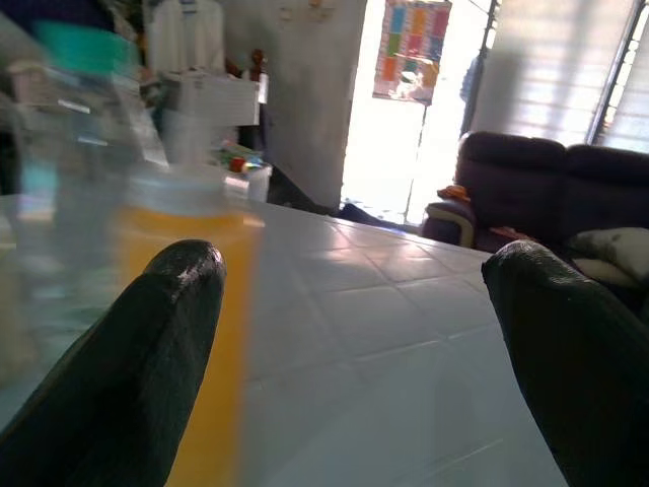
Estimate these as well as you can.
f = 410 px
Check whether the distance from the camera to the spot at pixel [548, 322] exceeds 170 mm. No
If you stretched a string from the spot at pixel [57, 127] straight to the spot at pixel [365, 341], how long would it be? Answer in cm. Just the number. 30.0
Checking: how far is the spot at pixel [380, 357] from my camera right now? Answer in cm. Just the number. 36.6
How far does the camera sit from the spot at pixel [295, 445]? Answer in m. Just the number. 0.261
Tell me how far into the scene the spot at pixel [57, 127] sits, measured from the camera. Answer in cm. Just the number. 17.7
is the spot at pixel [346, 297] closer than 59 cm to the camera Yes
